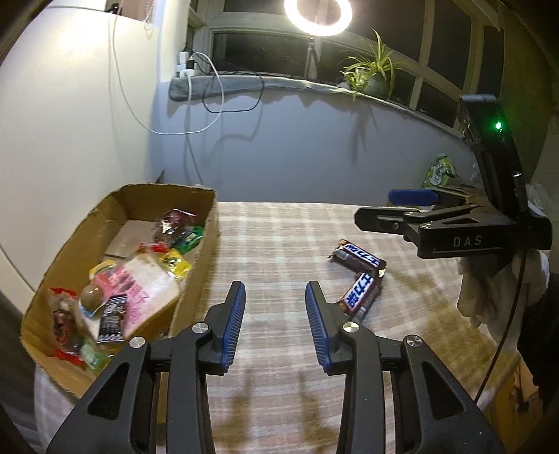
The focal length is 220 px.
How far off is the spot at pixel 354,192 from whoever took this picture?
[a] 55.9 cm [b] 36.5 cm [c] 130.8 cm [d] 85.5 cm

d

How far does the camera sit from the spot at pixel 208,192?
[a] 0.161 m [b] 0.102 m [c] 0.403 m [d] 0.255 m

d

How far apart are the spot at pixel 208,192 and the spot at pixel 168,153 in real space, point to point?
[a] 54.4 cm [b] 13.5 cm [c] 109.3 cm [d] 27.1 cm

a

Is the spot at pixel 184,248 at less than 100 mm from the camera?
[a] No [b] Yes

a

